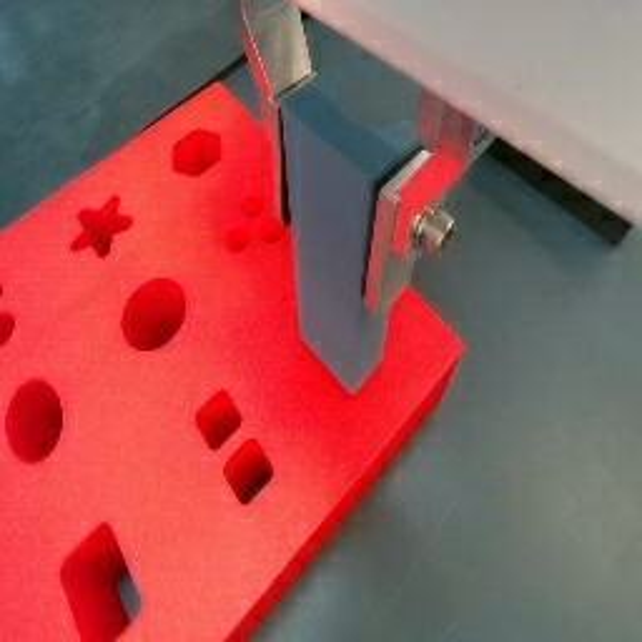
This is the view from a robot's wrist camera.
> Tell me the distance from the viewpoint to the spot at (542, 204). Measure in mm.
approx. 300 millimeters
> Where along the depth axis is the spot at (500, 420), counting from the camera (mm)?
approx. 237 millimeters
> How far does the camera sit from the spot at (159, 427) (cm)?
approx. 19.1 centimeters
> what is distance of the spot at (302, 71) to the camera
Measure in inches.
approx. 5.0 inches
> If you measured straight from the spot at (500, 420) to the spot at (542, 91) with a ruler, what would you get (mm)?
approx. 203 millimeters
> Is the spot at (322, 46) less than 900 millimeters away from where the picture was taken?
yes
